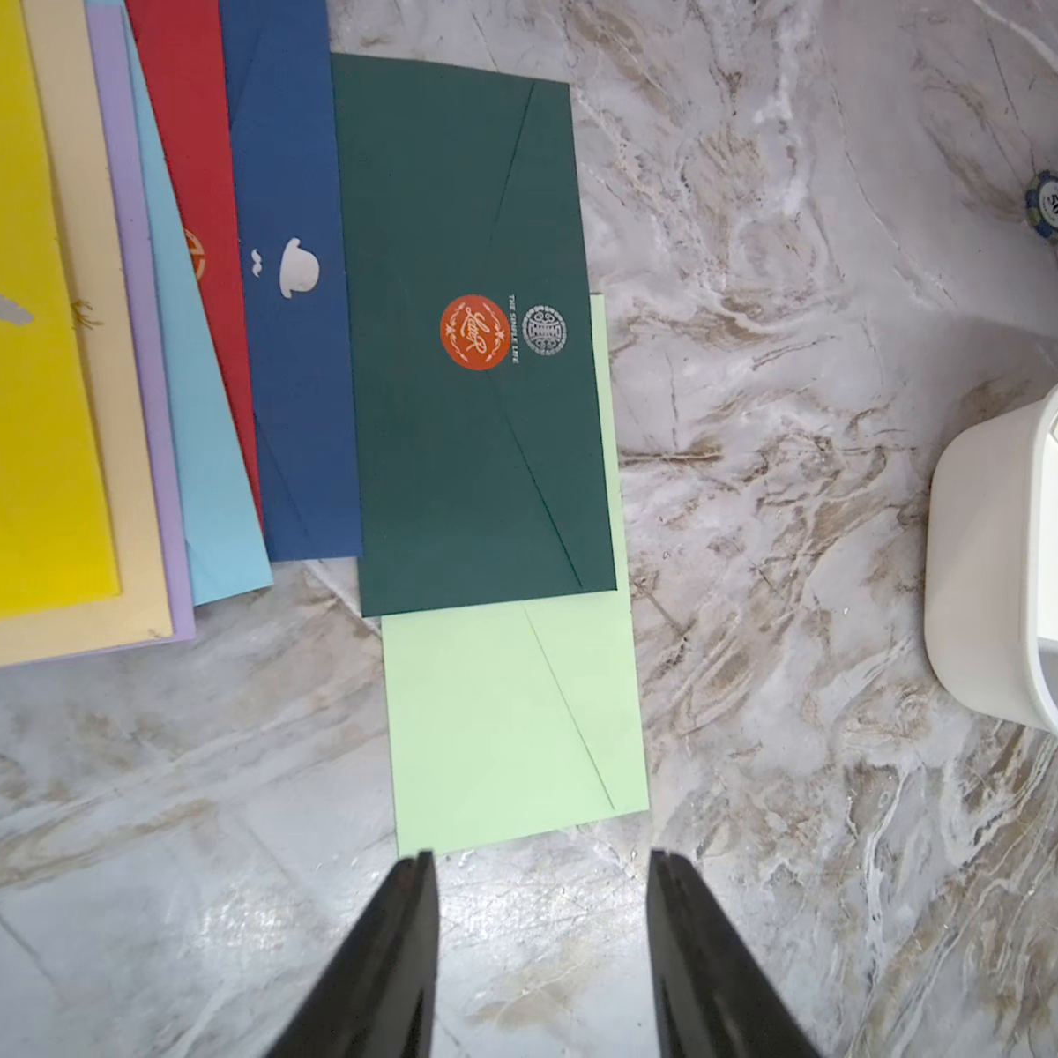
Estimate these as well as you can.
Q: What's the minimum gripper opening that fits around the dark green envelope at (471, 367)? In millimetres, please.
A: 105 millimetres
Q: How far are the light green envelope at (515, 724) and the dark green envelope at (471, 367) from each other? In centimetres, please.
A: 14.4 centimetres
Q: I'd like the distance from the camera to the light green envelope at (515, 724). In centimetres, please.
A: 25.3 centimetres
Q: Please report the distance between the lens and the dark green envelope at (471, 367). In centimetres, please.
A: 25.5 centimetres
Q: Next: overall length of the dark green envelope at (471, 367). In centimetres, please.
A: 22.0 centimetres
